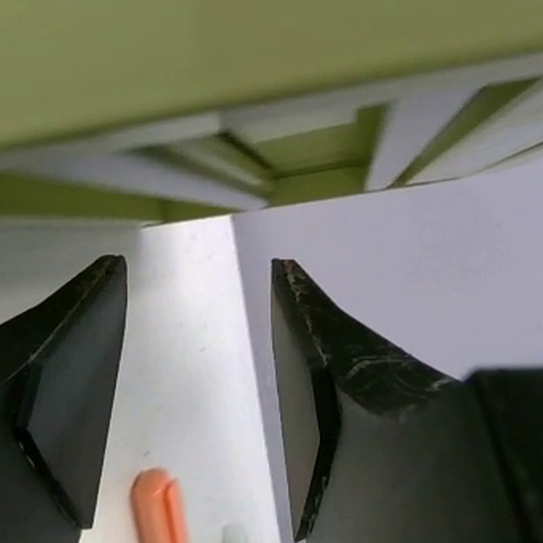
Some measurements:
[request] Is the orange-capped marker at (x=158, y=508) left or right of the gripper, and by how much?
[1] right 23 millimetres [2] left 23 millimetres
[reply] 2
